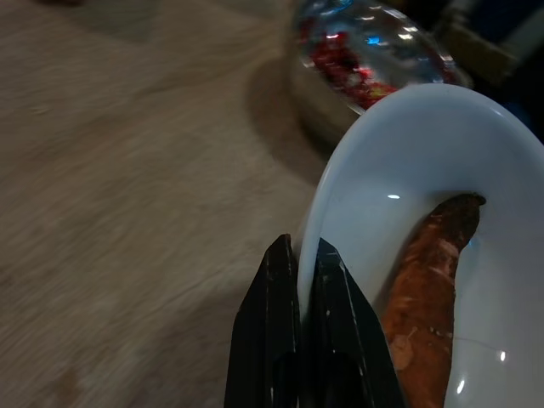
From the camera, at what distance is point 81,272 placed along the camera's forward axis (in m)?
0.167

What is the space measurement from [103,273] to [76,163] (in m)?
0.070

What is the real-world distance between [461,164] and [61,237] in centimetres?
19.0

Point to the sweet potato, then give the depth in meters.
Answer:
(424,288), 0.119 meters

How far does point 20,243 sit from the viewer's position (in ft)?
0.536

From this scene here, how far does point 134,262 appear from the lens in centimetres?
17.8

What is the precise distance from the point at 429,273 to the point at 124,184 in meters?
0.167

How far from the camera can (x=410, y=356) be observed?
0.107 meters

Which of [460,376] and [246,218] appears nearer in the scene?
[460,376]

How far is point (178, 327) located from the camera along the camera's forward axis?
16.9cm

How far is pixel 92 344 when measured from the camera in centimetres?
15.3

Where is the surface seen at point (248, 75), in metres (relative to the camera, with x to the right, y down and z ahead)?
(-0.021, -0.113, 0.296)

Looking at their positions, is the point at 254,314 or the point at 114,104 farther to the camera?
the point at 114,104

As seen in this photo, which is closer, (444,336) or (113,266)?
(444,336)

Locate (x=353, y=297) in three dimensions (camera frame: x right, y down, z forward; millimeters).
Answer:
(17, 20, 72)

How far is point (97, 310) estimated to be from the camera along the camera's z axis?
0.161 meters

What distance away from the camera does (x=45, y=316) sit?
6.01 inches

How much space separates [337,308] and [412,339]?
0.056 m
